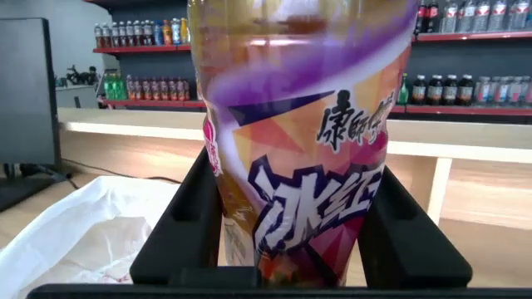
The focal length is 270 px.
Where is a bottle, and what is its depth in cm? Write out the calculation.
Position in the image: (420, 84)
Endpoints: (418, 104), (420, 75)
Size in pixels = √((420 − 418)² + (104 − 75)²) = 29 px
Actual size ≈ 16.6 cm
Distance from the camera = focal length × actual size / size in pixels = 270 × 16.6 / 29 = 154.6 cm
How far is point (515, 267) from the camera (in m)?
0.39
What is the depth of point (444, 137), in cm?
39.2
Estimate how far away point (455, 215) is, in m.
0.49
